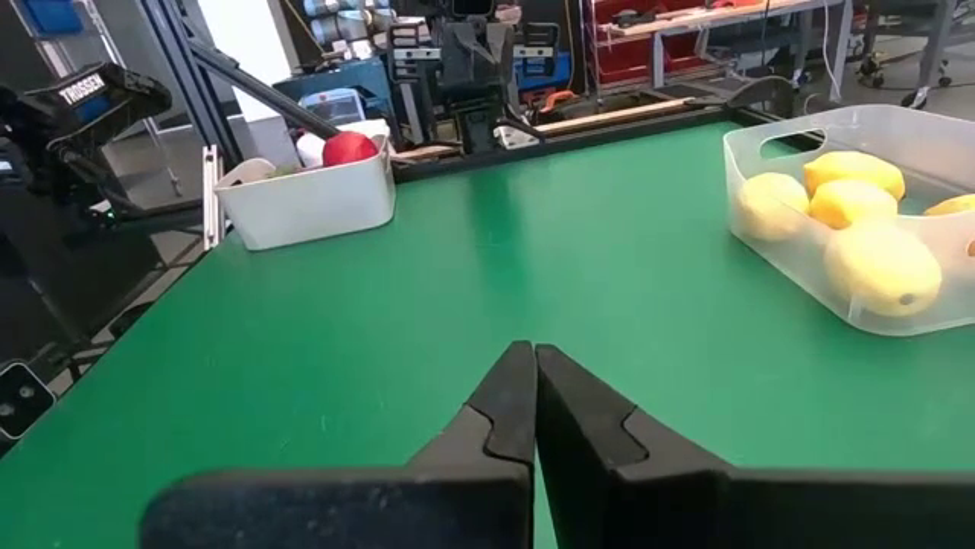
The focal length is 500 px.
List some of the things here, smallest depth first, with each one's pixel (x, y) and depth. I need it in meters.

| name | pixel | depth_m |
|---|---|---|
| translucent plastic bin | [936, 153] | 0.360 |
| red apple | [345, 147] | 0.552 |
| white plastic basket | [355, 195] | 0.553 |

